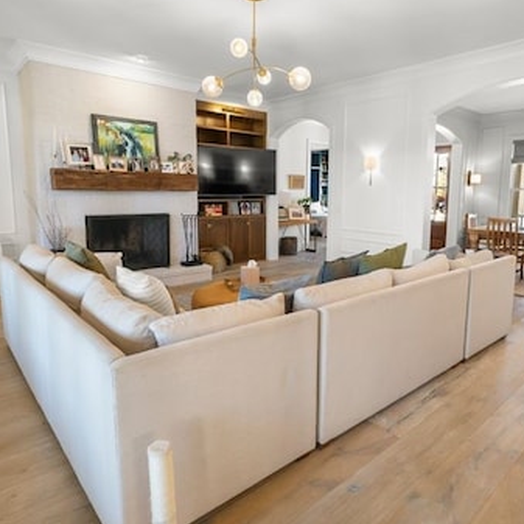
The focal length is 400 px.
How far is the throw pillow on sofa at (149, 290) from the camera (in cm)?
208.4
